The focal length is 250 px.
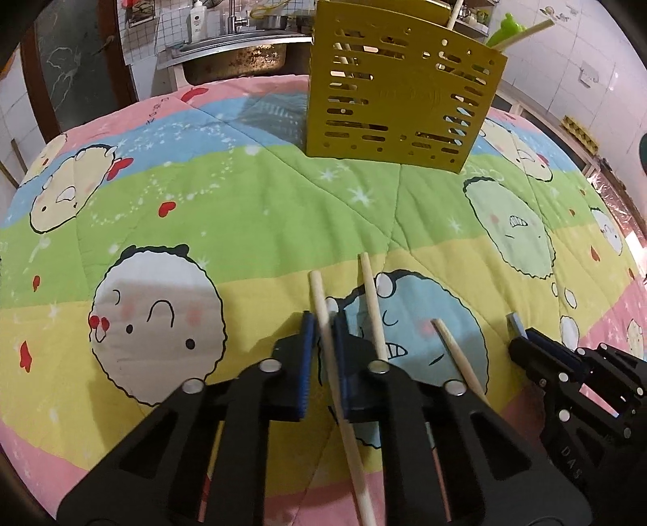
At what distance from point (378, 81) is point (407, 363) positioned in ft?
0.592

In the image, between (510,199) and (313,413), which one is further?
(510,199)

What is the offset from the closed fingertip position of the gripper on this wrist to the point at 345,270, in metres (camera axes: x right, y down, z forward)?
(0.012, -0.027, 0.007)

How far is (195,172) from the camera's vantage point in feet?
0.558

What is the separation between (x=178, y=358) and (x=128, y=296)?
0.172 ft

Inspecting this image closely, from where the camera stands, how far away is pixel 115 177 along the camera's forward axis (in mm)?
164

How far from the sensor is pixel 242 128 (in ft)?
0.671

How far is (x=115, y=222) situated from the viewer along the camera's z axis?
0.458 ft

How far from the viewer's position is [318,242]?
146 millimetres

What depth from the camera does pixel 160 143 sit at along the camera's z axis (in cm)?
19.1

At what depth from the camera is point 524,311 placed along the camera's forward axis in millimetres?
132

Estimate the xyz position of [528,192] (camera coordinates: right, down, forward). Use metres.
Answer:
(0.237, -0.075, 0.210)

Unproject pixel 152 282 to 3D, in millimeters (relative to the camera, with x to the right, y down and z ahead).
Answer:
(-100, 15, 121)

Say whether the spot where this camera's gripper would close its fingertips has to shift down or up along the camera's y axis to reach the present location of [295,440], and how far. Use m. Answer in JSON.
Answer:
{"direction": "down", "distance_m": 0.047}

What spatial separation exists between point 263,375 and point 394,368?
44 millimetres

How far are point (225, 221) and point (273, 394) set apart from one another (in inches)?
4.47

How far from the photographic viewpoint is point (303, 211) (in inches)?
6.23

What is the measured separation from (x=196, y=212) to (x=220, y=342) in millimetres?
90

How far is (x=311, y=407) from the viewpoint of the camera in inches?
3.90

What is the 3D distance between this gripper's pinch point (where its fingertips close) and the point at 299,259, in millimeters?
37

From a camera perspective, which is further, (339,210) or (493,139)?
(493,139)

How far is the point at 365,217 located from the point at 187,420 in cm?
14.6

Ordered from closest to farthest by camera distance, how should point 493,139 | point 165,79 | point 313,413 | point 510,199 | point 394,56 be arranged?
point 313,413
point 394,56
point 510,199
point 493,139
point 165,79

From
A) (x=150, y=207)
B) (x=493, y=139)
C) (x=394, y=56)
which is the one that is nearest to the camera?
(x=394, y=56)

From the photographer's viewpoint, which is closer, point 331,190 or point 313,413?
point 313,413

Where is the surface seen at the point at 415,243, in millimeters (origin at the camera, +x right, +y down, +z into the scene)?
(58, -9, 152)

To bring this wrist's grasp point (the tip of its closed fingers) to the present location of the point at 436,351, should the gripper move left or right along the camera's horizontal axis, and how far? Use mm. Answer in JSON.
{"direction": "right", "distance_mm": 59}
